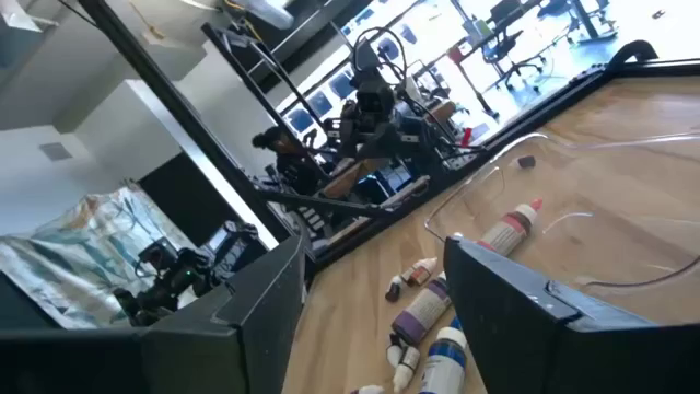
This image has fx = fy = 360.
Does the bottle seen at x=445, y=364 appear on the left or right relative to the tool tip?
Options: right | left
right
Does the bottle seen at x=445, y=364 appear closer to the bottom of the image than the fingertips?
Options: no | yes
yes
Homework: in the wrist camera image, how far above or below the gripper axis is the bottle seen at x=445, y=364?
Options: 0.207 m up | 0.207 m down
0.207 m down
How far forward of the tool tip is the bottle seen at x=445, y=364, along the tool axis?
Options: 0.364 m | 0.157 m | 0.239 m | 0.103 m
0.157 m
